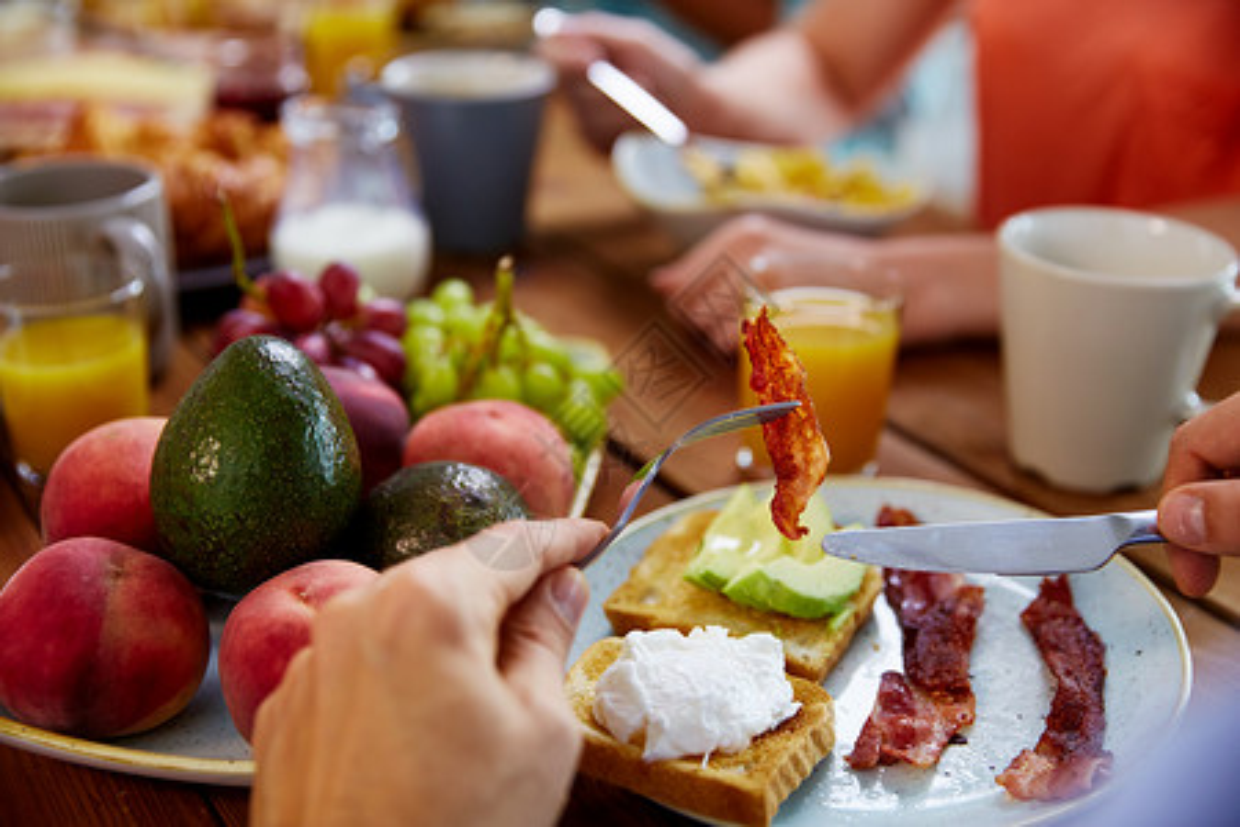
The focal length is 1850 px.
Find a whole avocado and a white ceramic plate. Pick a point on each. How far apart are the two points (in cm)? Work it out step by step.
Whole avocado: at (254, 470), depth ~ 63.9 cm
White ceramic plate: at (704, 213), depth ~ 107.7 cm
Gap across the image ~ 22.2 cm
Depth gap = 107.7 - 63.9 = 43.8 cm
Total distance = sqrt(gap across the image**2 + depth gap**2) = sqrt(22.2**2 + 43.8**2) = 49.1 cm
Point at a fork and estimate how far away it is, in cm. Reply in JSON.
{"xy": [679, 445], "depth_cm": 65.8}
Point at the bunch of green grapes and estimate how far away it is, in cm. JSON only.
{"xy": [505, 362], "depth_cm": 83.3}
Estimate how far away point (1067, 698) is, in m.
0.664
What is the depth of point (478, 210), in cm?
115.0
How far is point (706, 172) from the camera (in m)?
1.162
